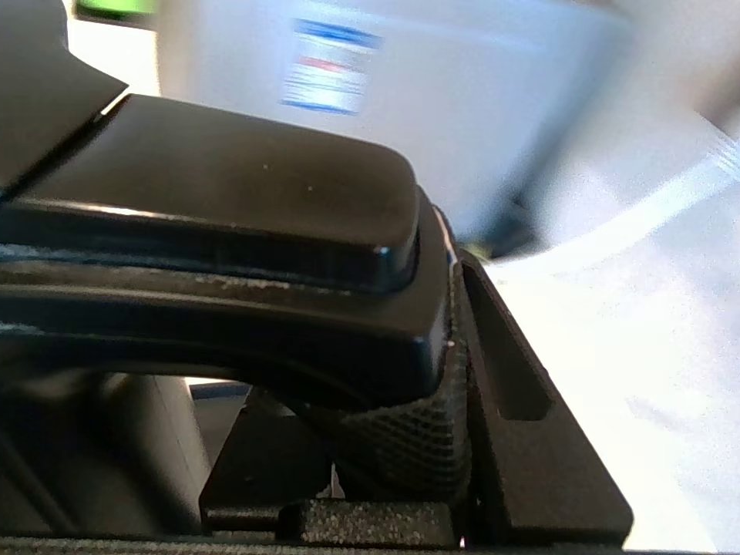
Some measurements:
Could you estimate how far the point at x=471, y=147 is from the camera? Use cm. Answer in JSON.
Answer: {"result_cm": 47.0}
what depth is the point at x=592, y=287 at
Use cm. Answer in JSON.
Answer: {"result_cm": 51.5}
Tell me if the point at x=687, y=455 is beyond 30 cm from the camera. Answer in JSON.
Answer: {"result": true}
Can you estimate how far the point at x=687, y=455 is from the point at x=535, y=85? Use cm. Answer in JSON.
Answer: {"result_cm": 34.3}
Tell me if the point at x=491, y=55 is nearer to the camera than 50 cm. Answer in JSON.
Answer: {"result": true}
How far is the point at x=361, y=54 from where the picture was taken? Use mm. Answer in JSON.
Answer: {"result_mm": 359}
